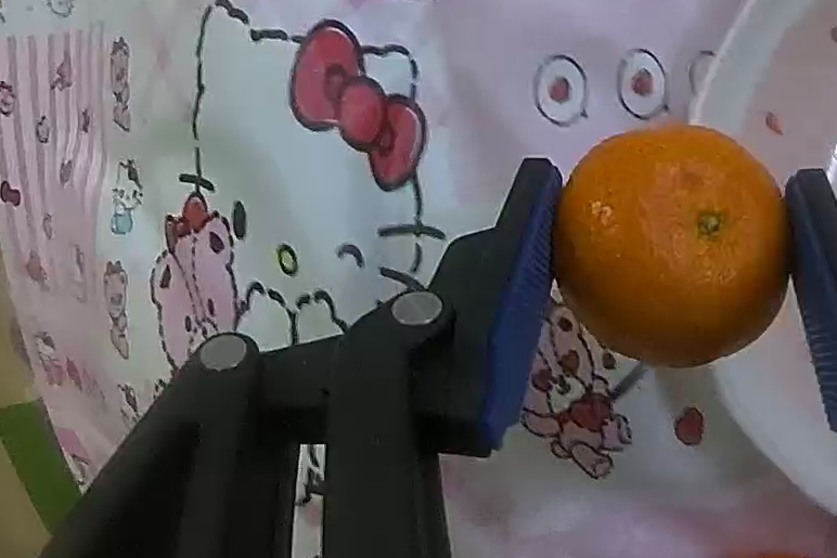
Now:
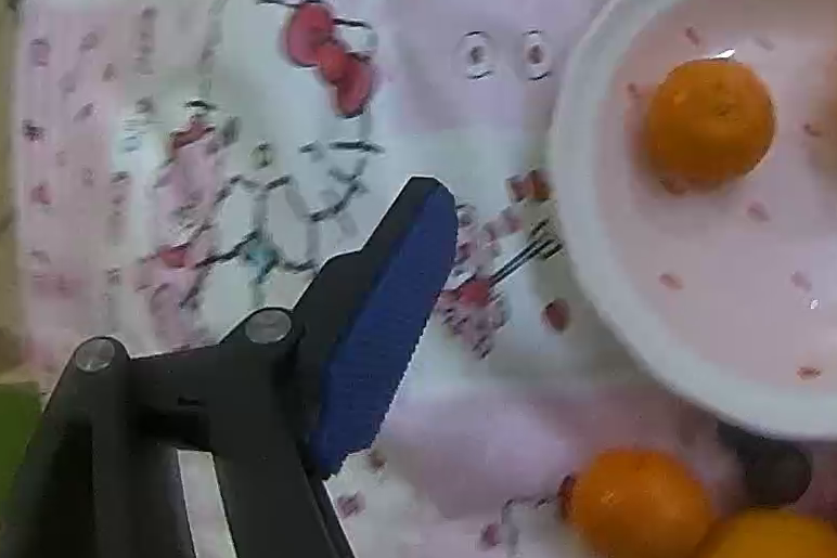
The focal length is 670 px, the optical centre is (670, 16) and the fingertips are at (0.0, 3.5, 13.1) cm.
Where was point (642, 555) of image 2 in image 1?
out of view
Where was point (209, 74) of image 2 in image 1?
[199, 140]
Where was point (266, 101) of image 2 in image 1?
[278, 179]
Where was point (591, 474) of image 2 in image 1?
out of view
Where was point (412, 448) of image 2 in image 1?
out of view
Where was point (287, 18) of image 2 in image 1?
[294, 57]
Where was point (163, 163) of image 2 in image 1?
[162, 255]
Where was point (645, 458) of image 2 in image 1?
out of view
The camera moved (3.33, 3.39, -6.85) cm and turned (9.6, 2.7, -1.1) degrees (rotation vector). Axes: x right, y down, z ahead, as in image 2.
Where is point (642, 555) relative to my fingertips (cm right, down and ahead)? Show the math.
In image 1: out of view, so can't triangulate
Estimated depth: about 15.2 cm
Right of the camera: about -0.9 cm
Down from the camera: about 16.1 cm
From the fingertips = (right, down, depth) - fingertips = (-0.9, 16.1, 15.2) - (0.0, 3.5, 13.1) = (-0.9, 12.6, 2.1) cm
Between the fingers? no
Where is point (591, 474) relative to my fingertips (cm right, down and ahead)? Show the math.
In image 1: out of view, so can't triangulate
Estimated depth: about 16.8 cm
Right of the camera: about -2.4 cm
Down from the camera: about 13.9 cm
From the fingertips = (right, down, depth) - fingertips = (-2.4, 13.9, 16.8) - (0.0, 3.5, 13.1) = (-2.4, 10.4, 3.7) cm
Between the fingers? no
